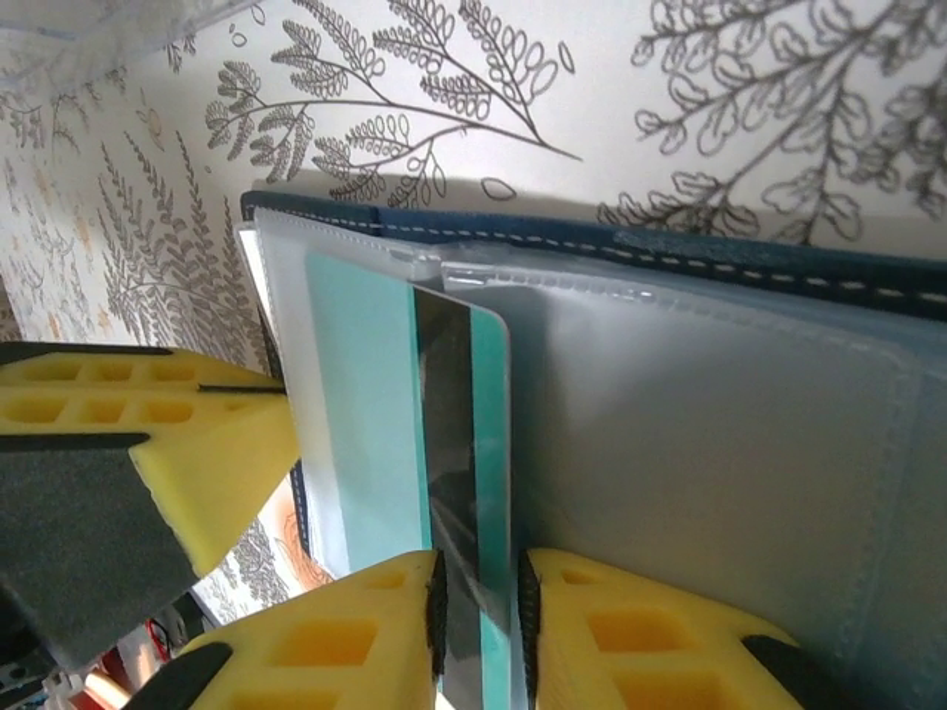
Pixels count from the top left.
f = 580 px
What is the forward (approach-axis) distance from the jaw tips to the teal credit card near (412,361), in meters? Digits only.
0.015
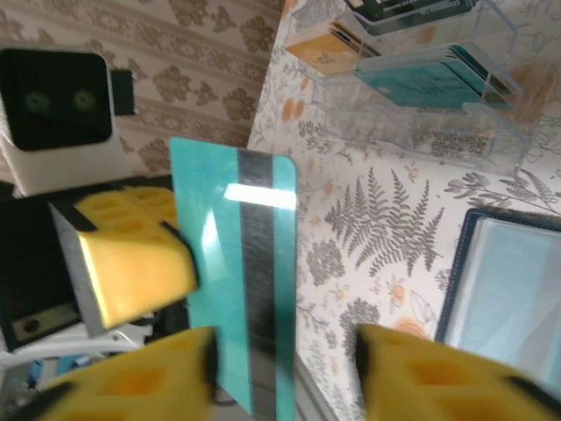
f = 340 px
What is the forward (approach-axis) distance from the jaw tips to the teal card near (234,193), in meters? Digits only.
0.010
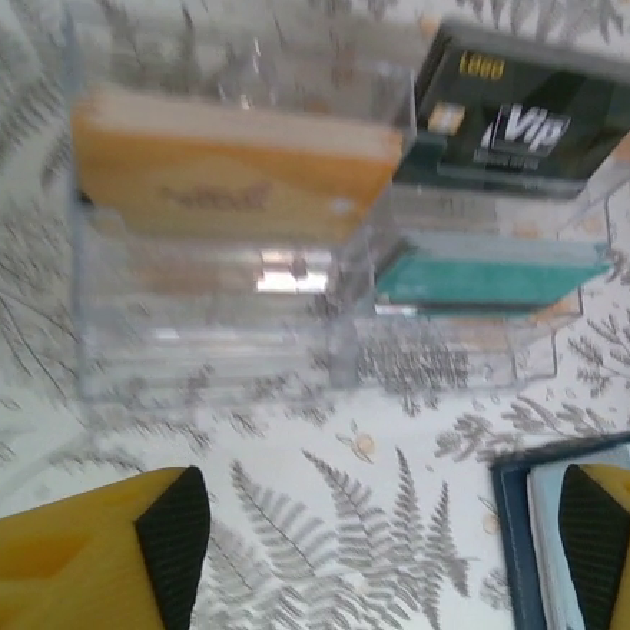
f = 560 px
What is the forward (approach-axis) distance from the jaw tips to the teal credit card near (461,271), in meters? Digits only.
0.111
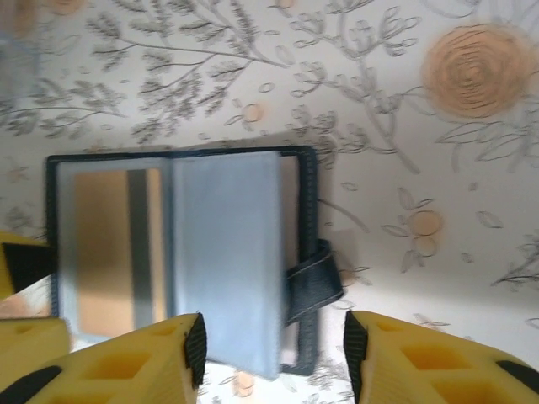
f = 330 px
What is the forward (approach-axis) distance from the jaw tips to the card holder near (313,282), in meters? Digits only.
0.046
